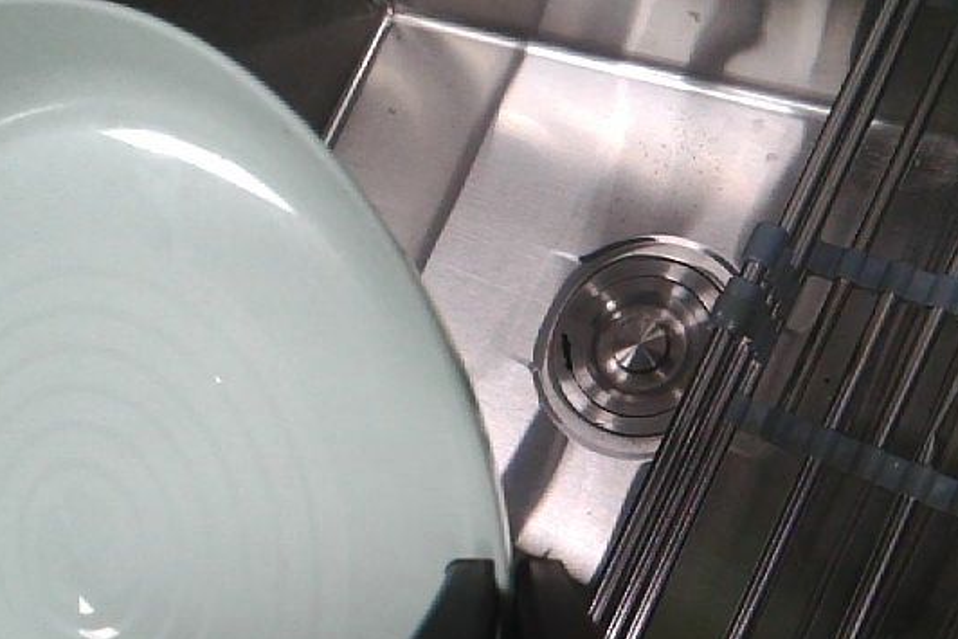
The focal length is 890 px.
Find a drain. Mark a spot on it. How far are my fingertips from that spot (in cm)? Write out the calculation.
Where the fingertips would meet: at (504, 622), depth ≈ 12.0 cm
Drain: at (623, 335), depth ≈ 51.8 cm
Forward = object depth - fingertip depth = 51.8 - 12.0 = 39.8 cm
Right of the fingertips ≈ 7.0 cm
Down from the fingertips ≈ -6.8 cm
Total distance = sqrt(forward^2 + right^2 + down^2) = sqrt(39.8^2 + 7.0^2 + (-6.8)^2) = 41.0 cm
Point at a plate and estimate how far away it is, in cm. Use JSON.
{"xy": [215, 476], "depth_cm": 15.6}
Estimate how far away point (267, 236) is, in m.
0.149
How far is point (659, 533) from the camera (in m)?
0.300
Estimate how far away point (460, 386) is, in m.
0.134
